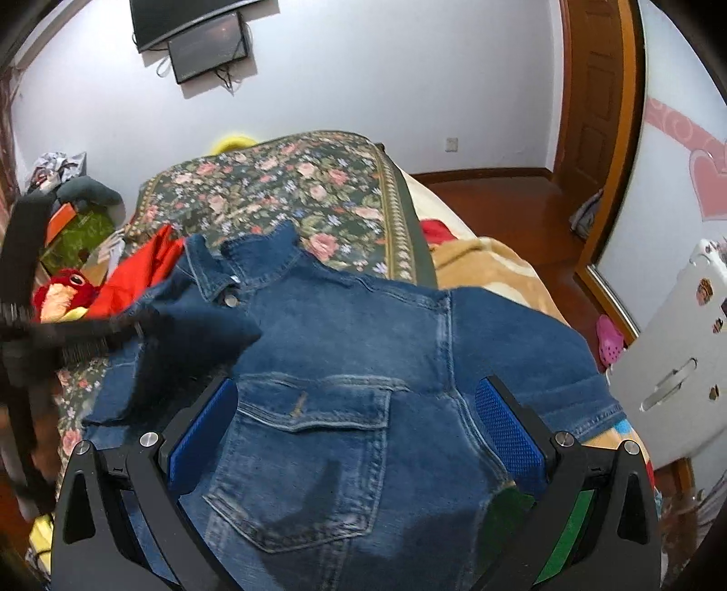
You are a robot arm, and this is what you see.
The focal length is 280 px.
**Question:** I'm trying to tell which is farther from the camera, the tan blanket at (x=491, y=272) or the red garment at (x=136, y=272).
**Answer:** That would be the red garment.

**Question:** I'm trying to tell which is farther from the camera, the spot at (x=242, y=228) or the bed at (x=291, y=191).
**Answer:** That would be the bed at (x=291, y=191).

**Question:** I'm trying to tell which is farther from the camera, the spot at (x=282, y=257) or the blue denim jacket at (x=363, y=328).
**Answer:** That would be the spot at (x=282, y=257).

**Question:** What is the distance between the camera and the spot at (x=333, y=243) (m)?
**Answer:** I'd say 0.394 metres.

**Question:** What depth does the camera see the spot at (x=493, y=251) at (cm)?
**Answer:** It's about 35.6 centimetres away.

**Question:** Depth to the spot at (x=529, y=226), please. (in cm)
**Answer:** Somewhere near 119.1 centimetres.

